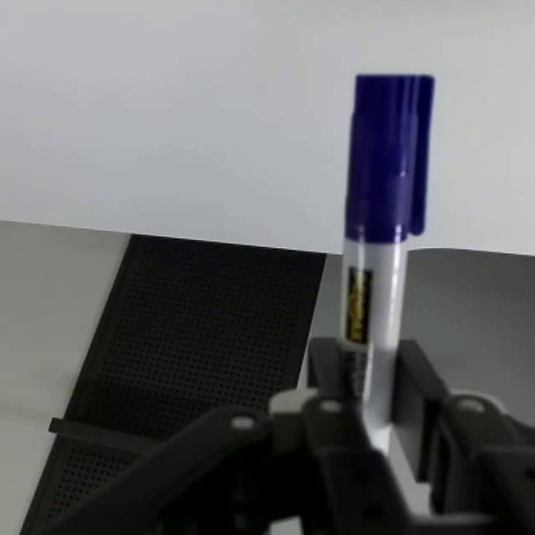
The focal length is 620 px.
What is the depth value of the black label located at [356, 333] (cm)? 15.5 centimetres
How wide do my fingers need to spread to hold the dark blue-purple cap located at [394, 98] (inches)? 0.7 inches
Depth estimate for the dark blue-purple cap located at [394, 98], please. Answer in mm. 136 millimetres
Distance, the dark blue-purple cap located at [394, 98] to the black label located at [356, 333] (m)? 0.056 metres
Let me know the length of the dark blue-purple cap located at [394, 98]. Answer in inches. 1.4 inches
